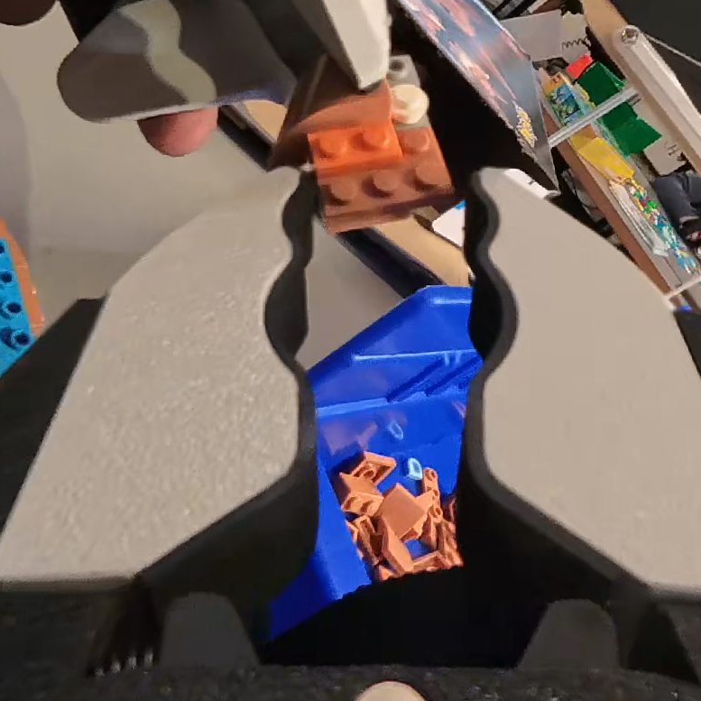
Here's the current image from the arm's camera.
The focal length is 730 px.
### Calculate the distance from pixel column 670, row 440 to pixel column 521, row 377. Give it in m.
0.017 m

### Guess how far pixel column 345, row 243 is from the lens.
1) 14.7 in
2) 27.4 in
1

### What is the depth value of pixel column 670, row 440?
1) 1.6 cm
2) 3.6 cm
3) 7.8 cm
3

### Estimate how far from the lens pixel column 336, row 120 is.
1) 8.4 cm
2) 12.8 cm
2

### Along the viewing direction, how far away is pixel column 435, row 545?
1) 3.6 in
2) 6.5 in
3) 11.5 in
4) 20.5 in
3

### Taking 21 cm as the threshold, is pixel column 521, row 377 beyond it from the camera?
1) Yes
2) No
2

